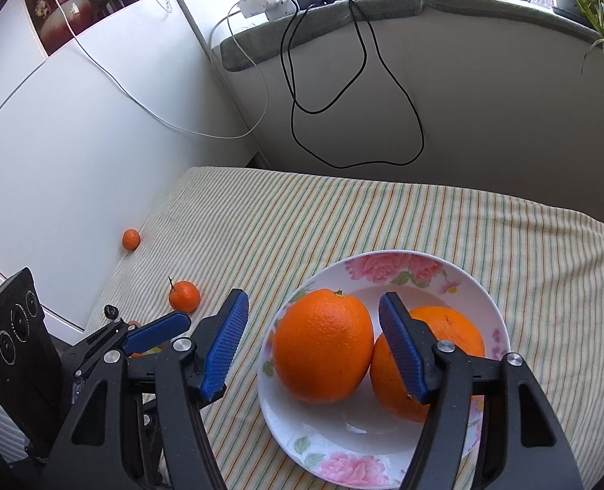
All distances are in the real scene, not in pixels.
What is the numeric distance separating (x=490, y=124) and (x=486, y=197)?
21.1cm

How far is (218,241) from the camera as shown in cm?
31.7

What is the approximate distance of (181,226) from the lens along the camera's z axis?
0.367 m

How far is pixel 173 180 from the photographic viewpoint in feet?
1.556

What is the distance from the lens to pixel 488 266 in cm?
17.8

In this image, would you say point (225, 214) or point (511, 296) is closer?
point (511, 296)

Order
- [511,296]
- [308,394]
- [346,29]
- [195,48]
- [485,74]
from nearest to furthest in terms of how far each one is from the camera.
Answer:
[308,394] → [511,296] → [485,74] → [346,29] → [195,48]

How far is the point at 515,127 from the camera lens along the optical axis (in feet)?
0.889

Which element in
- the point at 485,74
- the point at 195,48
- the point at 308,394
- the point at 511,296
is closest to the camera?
the point at 308,394

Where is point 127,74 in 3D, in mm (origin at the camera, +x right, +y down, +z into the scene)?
(-331, -310, 310)

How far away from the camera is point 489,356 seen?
123 mm

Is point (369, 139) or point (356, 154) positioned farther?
point (356, 154)

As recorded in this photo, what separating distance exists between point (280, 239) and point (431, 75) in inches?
13.29

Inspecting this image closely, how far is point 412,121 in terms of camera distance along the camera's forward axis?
1.242ft

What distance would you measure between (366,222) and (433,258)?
9.3 cm

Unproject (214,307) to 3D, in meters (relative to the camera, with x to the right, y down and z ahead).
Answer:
(-0.095, 0.068, 0.260)

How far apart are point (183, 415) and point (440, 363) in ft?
0.240

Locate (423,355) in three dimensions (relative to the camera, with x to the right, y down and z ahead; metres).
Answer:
(0.038, 0.035, 0.068)

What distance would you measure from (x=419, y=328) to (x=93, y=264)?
1.687ft

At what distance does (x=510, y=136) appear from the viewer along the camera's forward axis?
29.0 centimetres

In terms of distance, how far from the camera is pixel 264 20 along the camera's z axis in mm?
380

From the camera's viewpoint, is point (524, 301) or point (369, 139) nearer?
point (524, 301)
